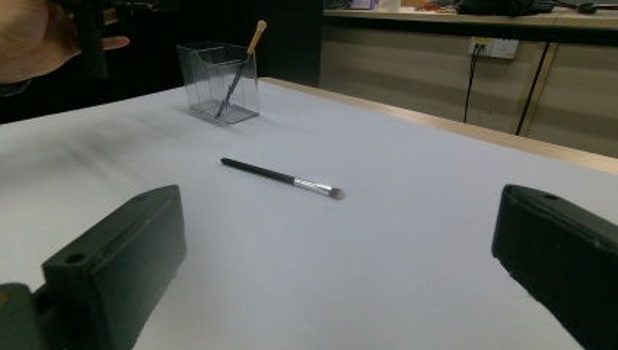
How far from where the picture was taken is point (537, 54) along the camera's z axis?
1217 millimetres

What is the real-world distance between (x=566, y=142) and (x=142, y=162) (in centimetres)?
155.1

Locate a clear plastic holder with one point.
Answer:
(219, 91)

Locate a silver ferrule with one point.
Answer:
[314,187]

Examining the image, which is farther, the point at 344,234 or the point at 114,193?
the point at 114,193

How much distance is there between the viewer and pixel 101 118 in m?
0.51

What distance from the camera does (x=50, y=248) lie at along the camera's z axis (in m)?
0.25

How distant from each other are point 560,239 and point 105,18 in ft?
1.57

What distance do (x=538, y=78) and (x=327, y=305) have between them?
1459 mm

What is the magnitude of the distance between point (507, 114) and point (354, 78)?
774 millimetres

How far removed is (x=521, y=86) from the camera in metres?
1.29

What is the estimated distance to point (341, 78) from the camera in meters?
1.81

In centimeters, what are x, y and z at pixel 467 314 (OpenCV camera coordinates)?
(9.9, 8.7, 19.6)

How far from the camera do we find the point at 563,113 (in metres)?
1.25

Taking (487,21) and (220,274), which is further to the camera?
(487,21)

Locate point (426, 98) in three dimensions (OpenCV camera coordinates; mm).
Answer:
(580, -373, 1551)

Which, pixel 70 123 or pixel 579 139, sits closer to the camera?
pixel 70 123

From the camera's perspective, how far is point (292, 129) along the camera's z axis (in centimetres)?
45.4

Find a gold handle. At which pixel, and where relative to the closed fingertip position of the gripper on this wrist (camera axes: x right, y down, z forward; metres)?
(245, 61), offset (-0.099, -0.168, 0.343)

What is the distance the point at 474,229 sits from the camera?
262mm
